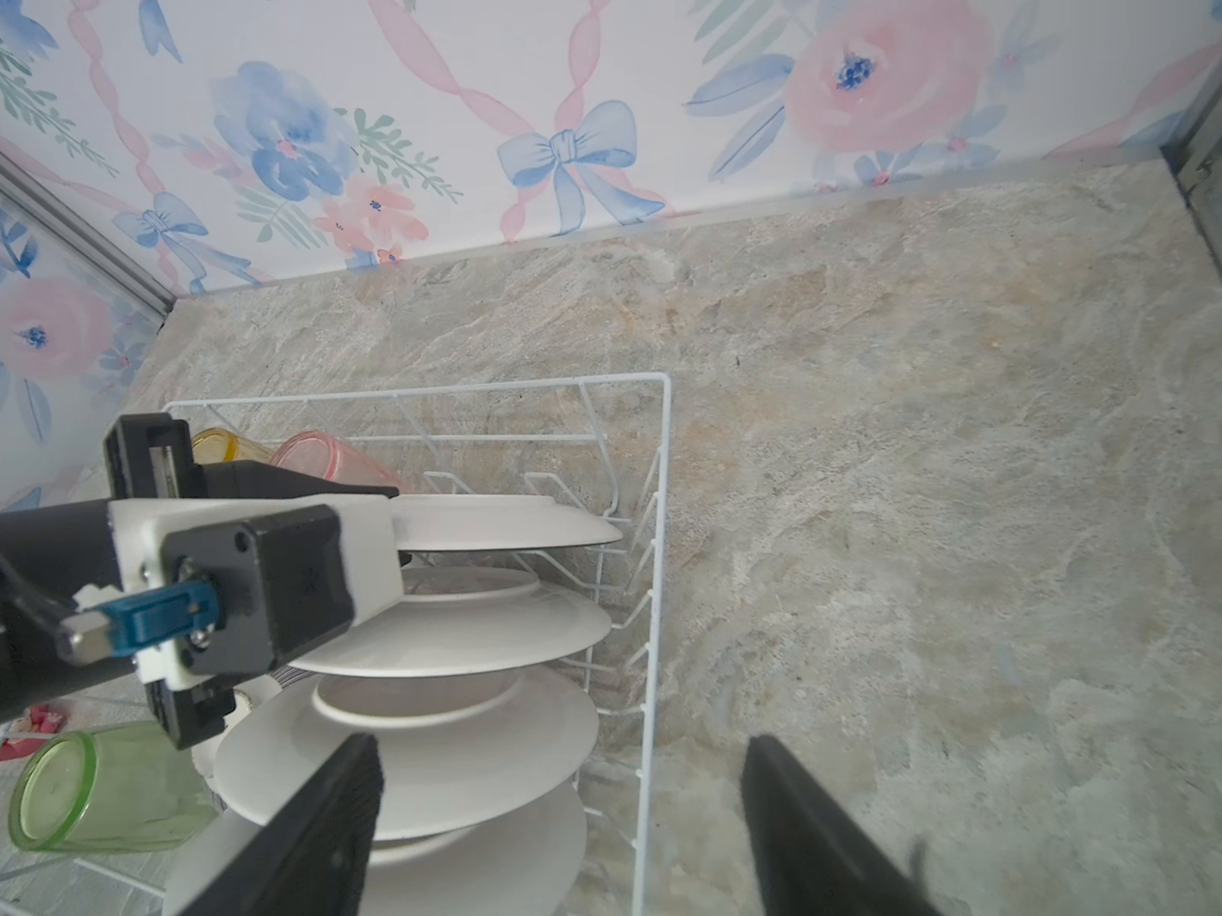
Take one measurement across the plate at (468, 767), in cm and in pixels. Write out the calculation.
Real size: about 17.4 cm
Edges: (216, 763), (591, 748)
Apparent size = sqrt((591 - 216)^2 + (763 - 748)^2) = 375 px
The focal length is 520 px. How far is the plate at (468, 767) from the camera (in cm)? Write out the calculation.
Distance = focal length * real size / apparent size = 520 * 17.4 / 375 = 24.1 cm
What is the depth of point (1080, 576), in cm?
30.2
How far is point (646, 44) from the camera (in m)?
0.432
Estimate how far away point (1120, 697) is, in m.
0.275
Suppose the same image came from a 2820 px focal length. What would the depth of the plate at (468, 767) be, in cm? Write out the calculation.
Distance = focal length * real size / apparent size = 2820 * 17.4 / 375 = 130.8 cm
